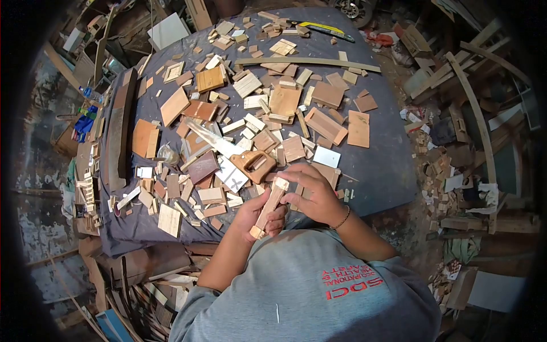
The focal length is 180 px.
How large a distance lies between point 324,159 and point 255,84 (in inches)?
15.97

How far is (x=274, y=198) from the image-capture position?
1.063 feet

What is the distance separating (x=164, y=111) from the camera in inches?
25.51

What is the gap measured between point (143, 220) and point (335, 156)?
88.4 cm

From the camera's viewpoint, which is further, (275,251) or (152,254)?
(152,254)

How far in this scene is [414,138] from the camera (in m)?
1.288

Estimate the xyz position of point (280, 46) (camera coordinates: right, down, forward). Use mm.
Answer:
(8, -604, 660)

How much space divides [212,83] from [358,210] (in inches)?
30.34

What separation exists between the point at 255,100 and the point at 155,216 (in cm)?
66.8

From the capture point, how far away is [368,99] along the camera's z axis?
0.616 m

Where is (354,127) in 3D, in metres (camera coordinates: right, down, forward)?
(0.289, -0.180, 0.605)

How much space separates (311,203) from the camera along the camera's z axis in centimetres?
30.8

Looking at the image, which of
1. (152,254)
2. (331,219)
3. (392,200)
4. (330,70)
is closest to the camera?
(331,219)

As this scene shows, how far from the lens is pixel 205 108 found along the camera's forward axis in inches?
24.64

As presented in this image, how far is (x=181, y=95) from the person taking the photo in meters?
0.634

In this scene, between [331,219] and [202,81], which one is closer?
[331,219]

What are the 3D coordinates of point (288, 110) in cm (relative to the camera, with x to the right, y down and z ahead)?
(3.5, -23.7, 60.7)

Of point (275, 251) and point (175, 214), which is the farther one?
point (175, 214)

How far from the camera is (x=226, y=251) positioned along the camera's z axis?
0.337 m

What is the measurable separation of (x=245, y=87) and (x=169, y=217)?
0.620m

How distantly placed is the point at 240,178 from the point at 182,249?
0.976 metres

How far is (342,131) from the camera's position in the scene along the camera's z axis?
0.597 m

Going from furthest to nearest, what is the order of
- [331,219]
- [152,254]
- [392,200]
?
[152,254] > [392,200] > [331,219]
